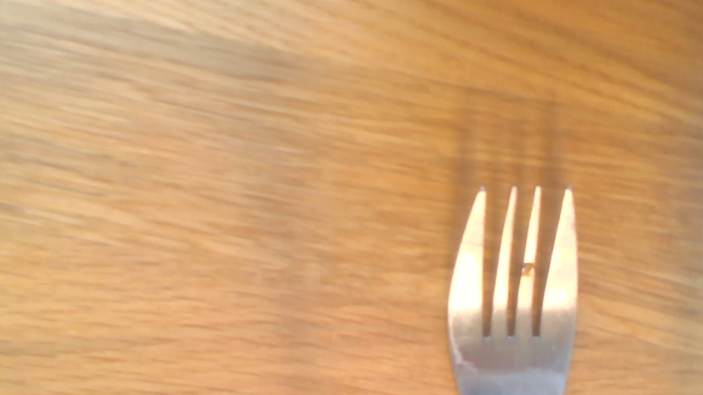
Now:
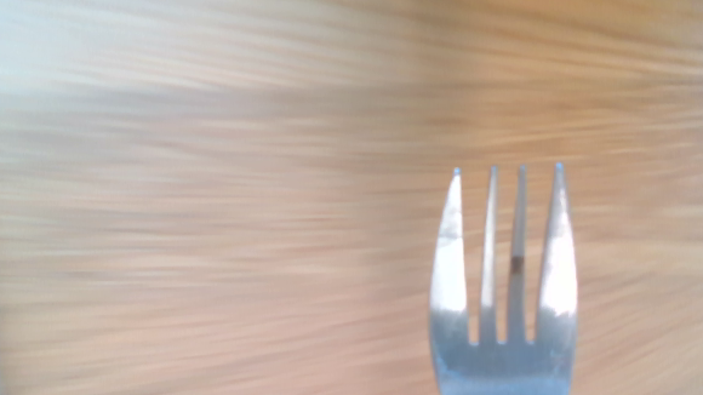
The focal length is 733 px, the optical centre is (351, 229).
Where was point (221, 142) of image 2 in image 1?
[158, 86]
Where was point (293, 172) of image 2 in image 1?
[234, 138]
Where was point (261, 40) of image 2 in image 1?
out of view
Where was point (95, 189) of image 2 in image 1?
[2, 109]
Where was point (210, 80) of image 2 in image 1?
[159, 13]
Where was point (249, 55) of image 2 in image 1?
out of view
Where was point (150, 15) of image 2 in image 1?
out of view
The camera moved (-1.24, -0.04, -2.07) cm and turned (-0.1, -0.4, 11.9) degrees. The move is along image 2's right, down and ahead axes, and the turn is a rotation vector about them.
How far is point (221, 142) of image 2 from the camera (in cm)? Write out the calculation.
Match in image 1: (158, 86)
Lens distortion: small
Corrected for the turn = (158, 86) rotated by (0.1, 0.4, -11.9) degrees = (138, 127)
Disparity in x = 138 - 221 = -83 px
Pixels from centre = 138 - 351 = -213 px
Depth = (focal length * move right - pixels from centre * move ahead) / disparity = (733 * (-1.24) - (-213) * (-2.07)) / (-83) = (-908.92 - 440.91) / (-83) = -1349.83 / (-83) = 16.3 cm
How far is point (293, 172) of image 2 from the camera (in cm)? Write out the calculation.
Match in image 1: (234, 138)
Lens distortion: small
Corrected for the turn = (234, 138) rotated by (0.1, 0.4, -11.9) degrees = (223, 162)
Disparity in x = 223 - 293 = -70 px
Pixels from centre = 223 - 351 = -128 px
Depth = (focal length * move right - pixels from centre * move ahead) / disparity = (733 * (-1.24) - (-128) * (-2.07)) / (-70) = (-908.92 - 264.96) / (-70) = -1173.88 / (-70) = 16.8 cm
